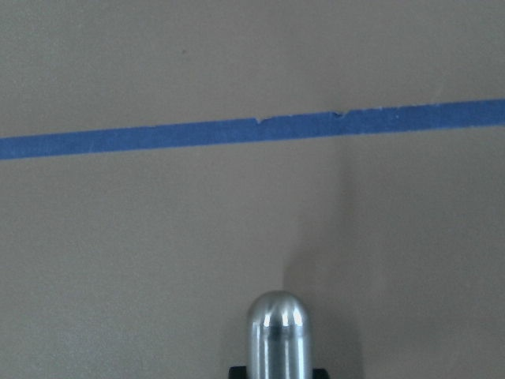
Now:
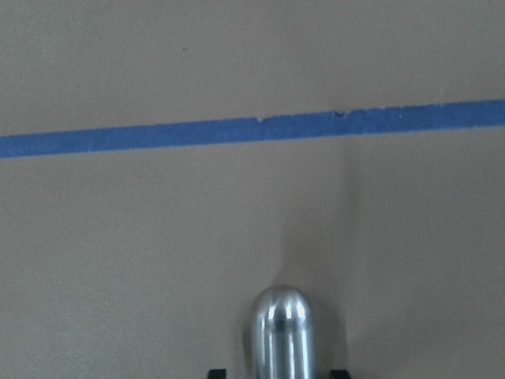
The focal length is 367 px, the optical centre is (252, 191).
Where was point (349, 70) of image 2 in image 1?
[347, 71]
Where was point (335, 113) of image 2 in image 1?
[333, 113]
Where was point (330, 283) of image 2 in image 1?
[329, 281]
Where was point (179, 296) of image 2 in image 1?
[180, 295]
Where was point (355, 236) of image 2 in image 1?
[353, 235]
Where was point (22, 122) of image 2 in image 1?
[24, 124]
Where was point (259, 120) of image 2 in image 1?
[258, 121]
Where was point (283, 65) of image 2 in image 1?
[282, 67]
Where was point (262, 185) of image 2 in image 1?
[261, 185]
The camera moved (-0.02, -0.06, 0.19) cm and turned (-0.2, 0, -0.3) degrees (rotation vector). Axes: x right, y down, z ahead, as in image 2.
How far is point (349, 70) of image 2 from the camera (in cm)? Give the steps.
In image 1: (347, 71)
Lens distortion: small
Without the rotation = (347, 71) rotated by (0.2, 0, 0.3) degrees = (348, 70)
Shift in x = 348 - 349 = -1 px, too small to triangulate
Depth ≈ 14.4 cm
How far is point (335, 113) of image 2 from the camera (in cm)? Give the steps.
In image 1: (333, 113)
Lens distortion: small
Without the rotation = (333, 113) rotated by (0.2, 0, 0.3) degrees = (333, 112)
Shift in x = 333 - 335 = -2 px, too small to triangulate
Depth ≈ 14.6 cm
